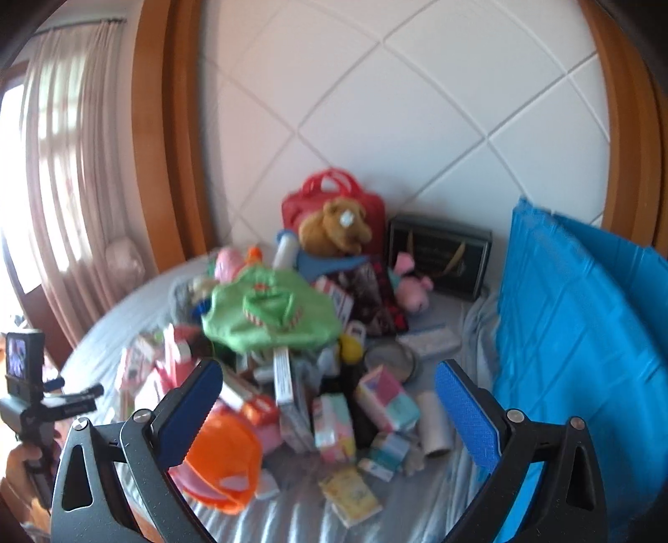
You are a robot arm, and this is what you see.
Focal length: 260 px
Distance, the spot at pixel column 279, row 275 to the spot at pixel column 233, row 346?
1. 163 mm
2. 589 mm
3. 310 mm
1
Distance, the spot at pixel column 117, row 257 to the spot at pixel column 524, row 354?
1. 9994 mm
2. 5462 mm
3. 1632 mm
4. 2985 mm
3
Distance, the spot at pixel column 478, row 187 to the spot at pixel column 347, row 316?
1. 515 mm
2. 267 mm
3. 991 mm
1
depth of the spot at pixel column 117, row 257
1. 1059 mm
2. 1571 mm
3. 714 mm
1
Taking 80 mm as the threshold, is the spot at pixel column 524, row 354 beyond it from the camera?
1. No
2. Yes
2
From this vantage point, how far off is the spot at pixel column 366, row 389?
1. 154 mm
2. 292 mm
2
Judge whether the spot at pixel column 233, row 346 lies more than 230 mm away from the camera.
1. Yes
2. No
1
